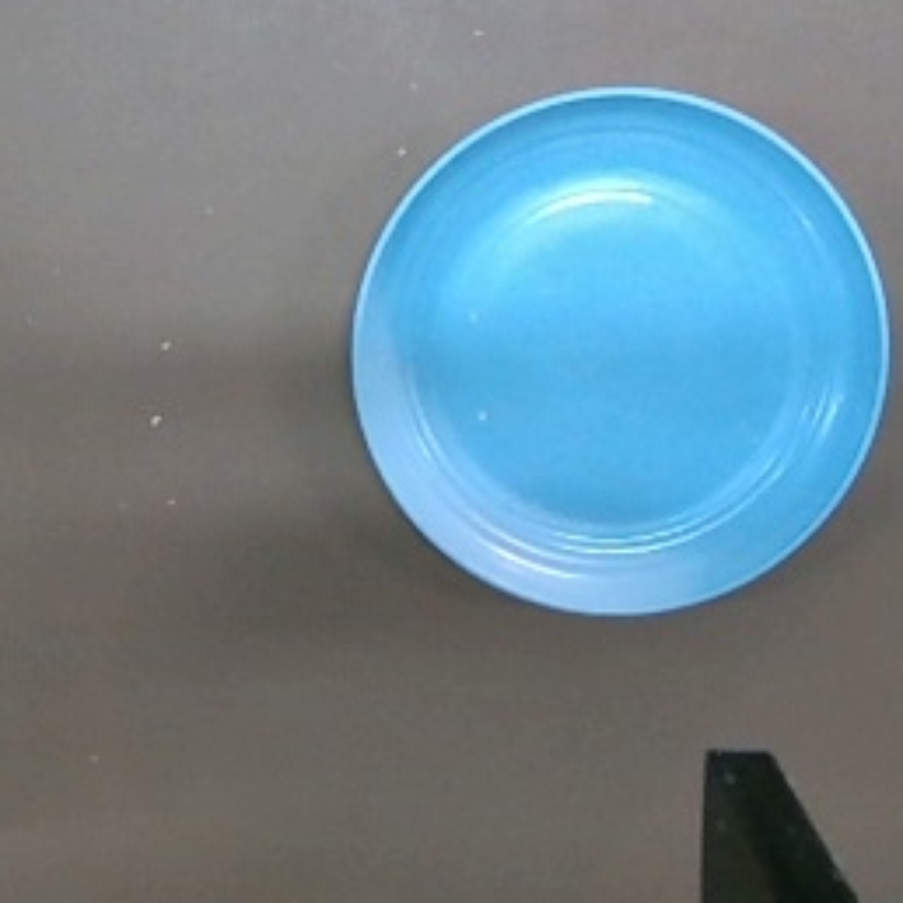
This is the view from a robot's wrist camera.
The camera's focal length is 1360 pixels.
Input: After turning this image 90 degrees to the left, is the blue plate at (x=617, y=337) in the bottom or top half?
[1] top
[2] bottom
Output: 1
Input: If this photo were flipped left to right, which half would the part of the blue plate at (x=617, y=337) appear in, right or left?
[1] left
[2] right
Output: 1
